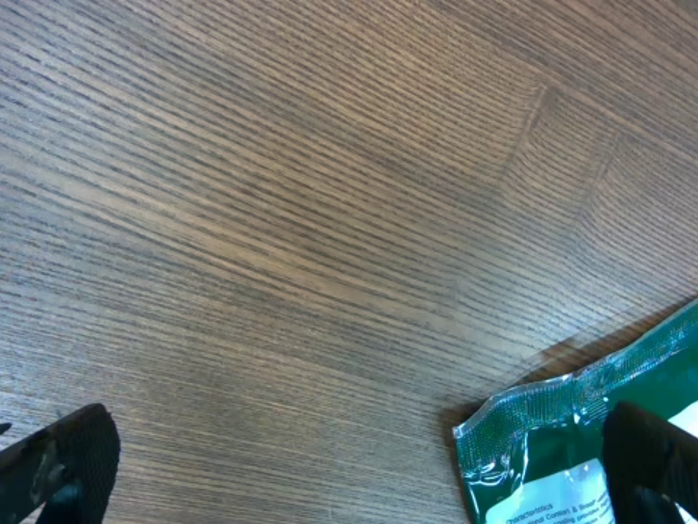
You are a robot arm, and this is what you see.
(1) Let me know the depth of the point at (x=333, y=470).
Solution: 17 centimetres
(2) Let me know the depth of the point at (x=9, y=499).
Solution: 7 centimetres
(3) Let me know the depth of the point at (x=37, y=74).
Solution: 12 centimetres
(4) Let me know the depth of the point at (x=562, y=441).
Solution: 18 centimetres
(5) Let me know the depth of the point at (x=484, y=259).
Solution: 17 centimetres
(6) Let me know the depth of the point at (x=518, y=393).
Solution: 18 centimetres
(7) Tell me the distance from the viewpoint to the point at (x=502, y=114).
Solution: 16 centimetres
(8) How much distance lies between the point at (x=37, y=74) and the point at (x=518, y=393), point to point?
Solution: 18 centimetres
